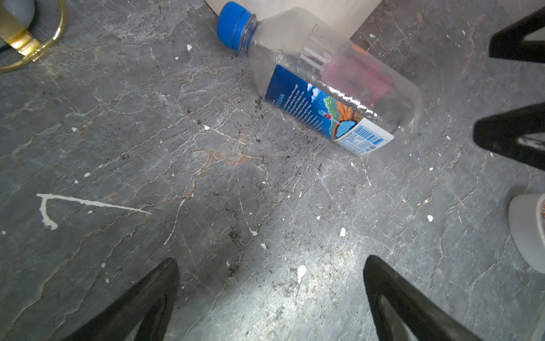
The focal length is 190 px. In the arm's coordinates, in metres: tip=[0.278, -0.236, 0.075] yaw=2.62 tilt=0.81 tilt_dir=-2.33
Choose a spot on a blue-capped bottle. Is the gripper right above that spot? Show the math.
Blue-capped bottle: at (316, 76)
Spot straight below the gripper: (251, 255)
Error right in the image ~ 0.035 m
Error up in the image ~ 0.119 m
Image right, in the arm's axes = (cos(yaw), sin(yaw)) = (cos(2.62), sin(2.62)) = (-0.867, 0.498)
Image up, in the arm's axes = (-sin(yaw), cos(yaw)) = (-0.498, -0.867)
Move = error right * image right + error up * image up = 0.035 * (-0.867, 0.498) + 0.119 * (-0.498, -0.867) = (-0.090, -0.086) m
Goal = tip + move = (0.278, -0.236) + (-0.090, -0.086) = (0.188, -0.322) m
Distance to move = sqrt((-0.090)**2 + (-0.086)**2) = 0.124 m
Lined up (within 0.02 m)? 0.124 >= 0.02, so no
